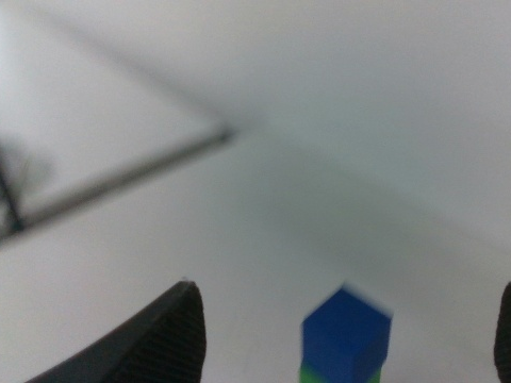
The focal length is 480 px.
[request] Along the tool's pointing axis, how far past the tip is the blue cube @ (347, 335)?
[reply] 183 millimetres.
